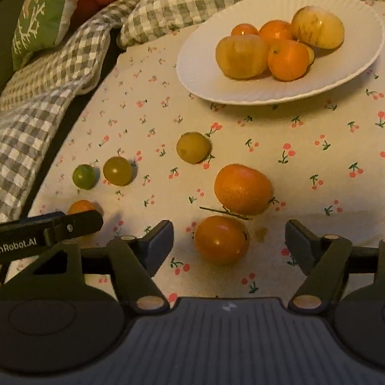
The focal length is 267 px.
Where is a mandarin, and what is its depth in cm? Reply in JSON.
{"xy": [242, 189], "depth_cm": 16.8}
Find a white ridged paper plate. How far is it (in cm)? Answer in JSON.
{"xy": [215, 85], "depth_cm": 23.5}
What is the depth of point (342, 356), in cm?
3.7
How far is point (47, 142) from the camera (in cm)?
31.5
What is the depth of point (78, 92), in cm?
36.0
